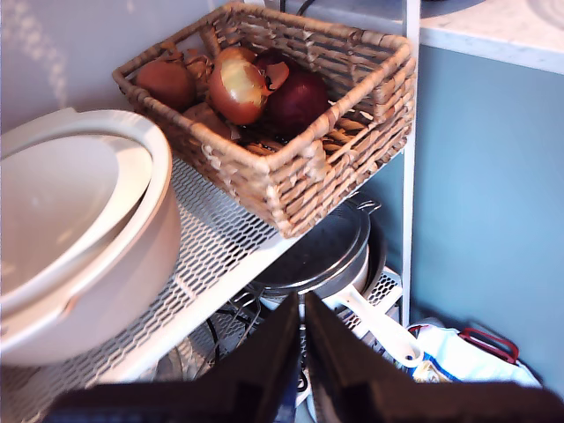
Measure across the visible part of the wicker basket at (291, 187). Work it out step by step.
Real span ~ 21.6 cm
Edge pixels: (194, 166), (352, 28)
Span in pixels = sqrt((352 - 194)**2 + (166 - 28)**2) = 210 px
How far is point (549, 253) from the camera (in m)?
0.503
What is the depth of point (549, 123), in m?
0.394
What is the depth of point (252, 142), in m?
0.450
